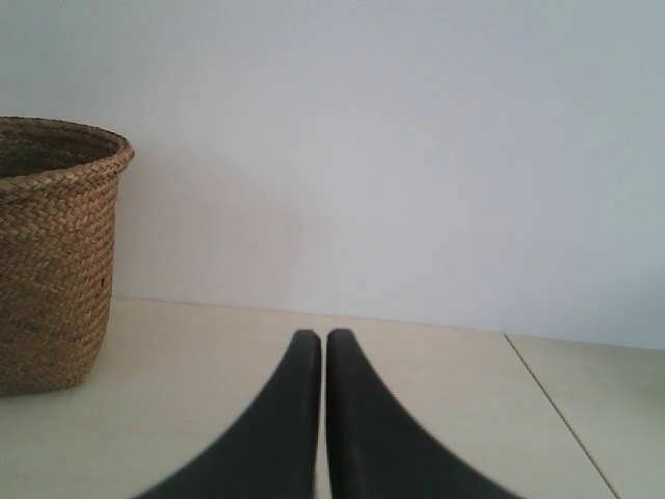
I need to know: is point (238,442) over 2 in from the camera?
Yes.

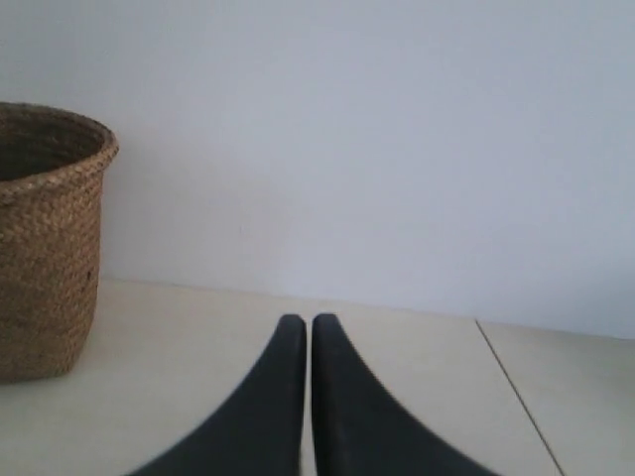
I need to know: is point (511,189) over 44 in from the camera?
No.

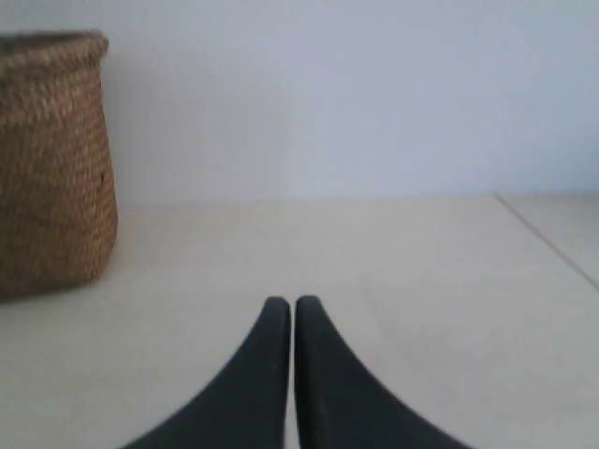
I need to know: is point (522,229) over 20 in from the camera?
Yes.

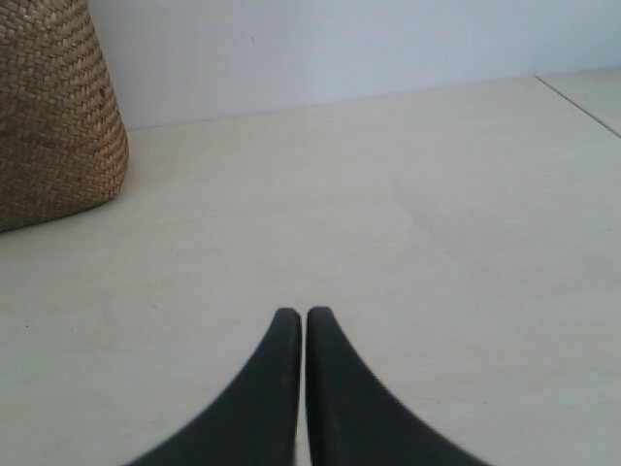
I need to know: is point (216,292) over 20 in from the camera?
No.

